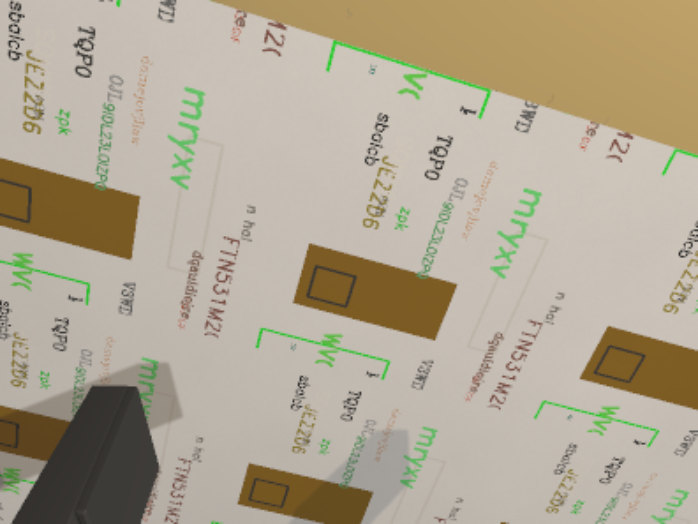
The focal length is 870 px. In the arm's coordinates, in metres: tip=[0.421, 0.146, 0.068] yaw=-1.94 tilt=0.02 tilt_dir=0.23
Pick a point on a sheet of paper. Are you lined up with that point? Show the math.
Sheet of paper: pixel (369, 330)
Where the gripper would land: (442, 204)
Offset right in the image ≈ -0.017 m
Offset up in the image ≈ -0.033 m
Image right, in the arm's axes = (cos(yaw), sin(yaw)) = (cos(-1.94), sin(-1.94)) = (-0.361, -0.933)
Image up, in the arm's axes = (-sin(yaw), cos(yaw)) = (0.933, -0.361)
Move = offset right * image right + offset up * image up = -0.017 * (-0.361, -0.933) + (-0.033) * (0.933, -0.361) = (-0.025, 0.028) m
Goal = tip + move = (0.421, 0.146) + (-0.025, 0.028) = (0.396, 0.174) m
Length of the move = sqrt((-0.025)^2 + 0.028^2) = 0.038 m
Lined up (within 0.02 m)? 0.038 >= 0.02, so no
